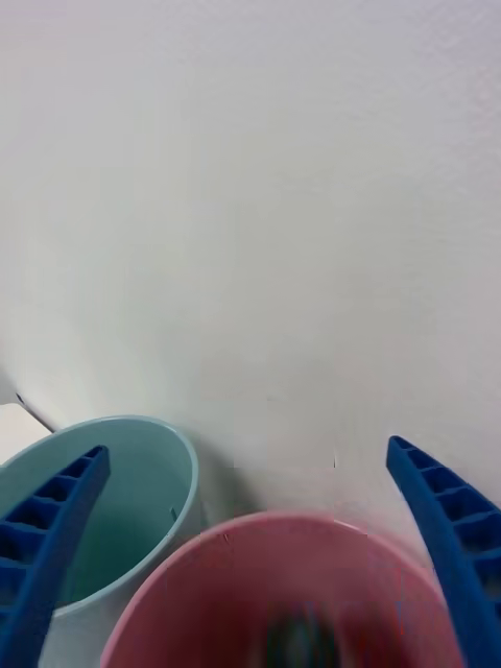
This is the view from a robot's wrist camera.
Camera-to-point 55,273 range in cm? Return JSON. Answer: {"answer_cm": 40.8}
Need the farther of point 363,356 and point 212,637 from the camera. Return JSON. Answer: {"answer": "point 212,637"}
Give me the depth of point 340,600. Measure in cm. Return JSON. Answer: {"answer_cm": 24.8}
